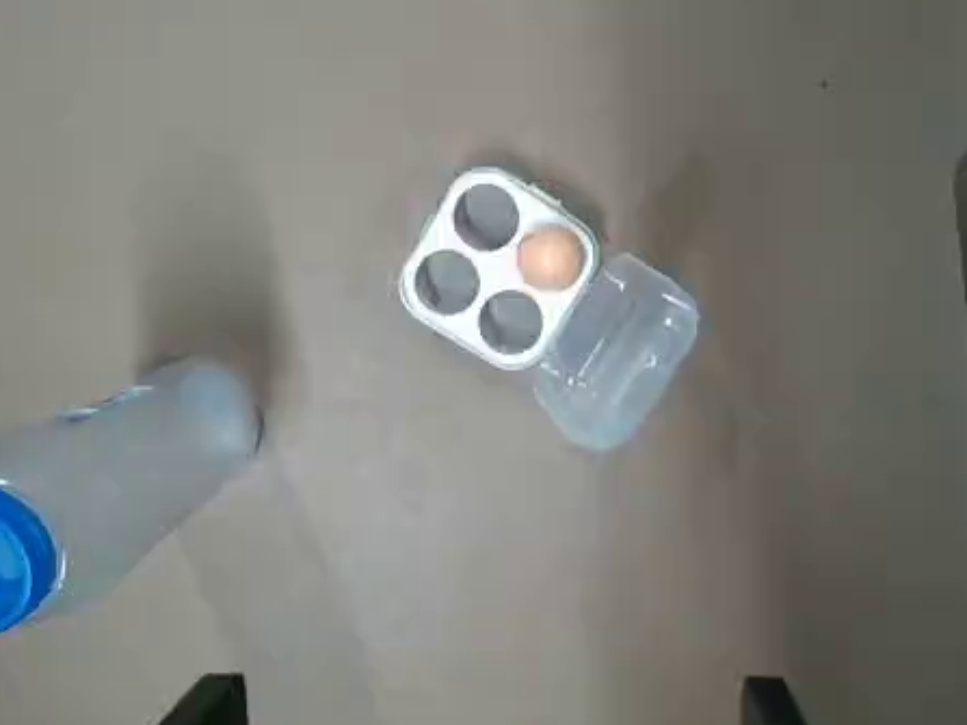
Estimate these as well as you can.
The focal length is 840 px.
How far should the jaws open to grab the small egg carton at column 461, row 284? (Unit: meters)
0.103 metres
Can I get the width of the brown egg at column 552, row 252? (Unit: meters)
0.040 metres
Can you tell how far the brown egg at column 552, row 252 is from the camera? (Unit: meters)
0.495 metres
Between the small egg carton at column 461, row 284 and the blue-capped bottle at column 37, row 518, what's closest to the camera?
The blue-capped bottle
